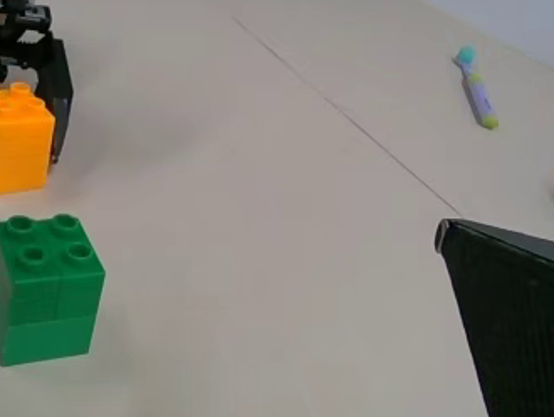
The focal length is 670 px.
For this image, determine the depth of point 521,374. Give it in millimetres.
Approx. 85 millimeters
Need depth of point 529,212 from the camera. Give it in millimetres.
Approx. 461 millimeters
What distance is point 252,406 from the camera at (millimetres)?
Approx. 243 millimeters
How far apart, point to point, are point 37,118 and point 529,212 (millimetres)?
Approx. 326 millimeters
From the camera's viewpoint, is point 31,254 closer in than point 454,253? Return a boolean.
False
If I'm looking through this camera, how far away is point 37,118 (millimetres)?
Approx. 277 millimeters
